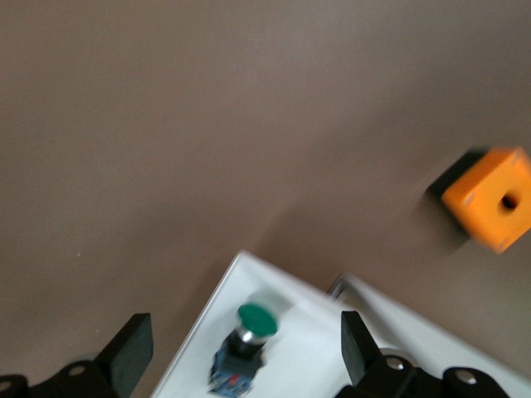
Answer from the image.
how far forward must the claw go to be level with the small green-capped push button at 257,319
Roughly 10.9 cm.
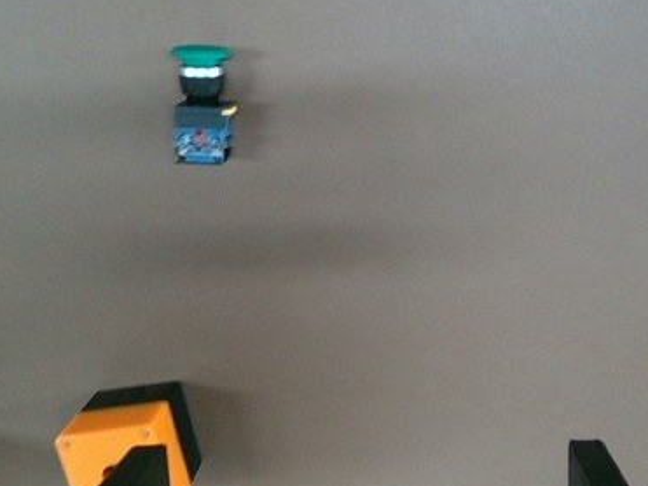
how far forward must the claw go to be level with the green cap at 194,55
Roughly 29.3 cm.
